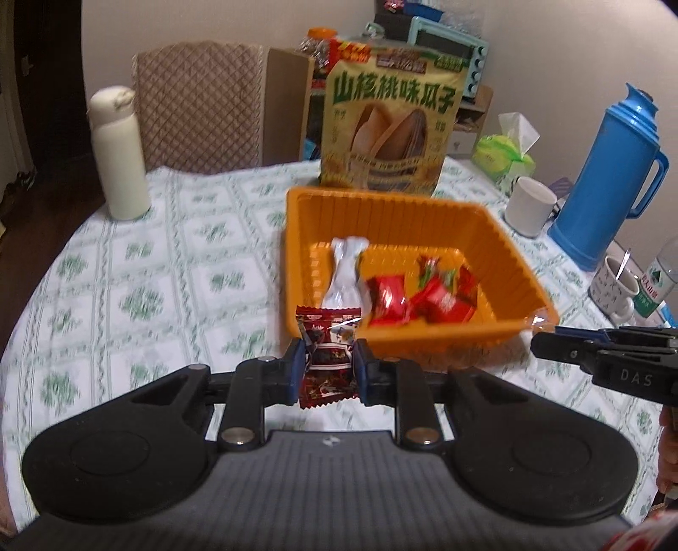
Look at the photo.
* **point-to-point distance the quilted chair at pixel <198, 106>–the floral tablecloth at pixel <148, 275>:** 80 cm
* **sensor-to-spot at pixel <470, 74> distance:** 112 cm
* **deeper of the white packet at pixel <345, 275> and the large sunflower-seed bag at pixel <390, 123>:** the large sunflower-seed bag
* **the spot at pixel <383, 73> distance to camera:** 35 cm
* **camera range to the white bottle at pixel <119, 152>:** 32 cm
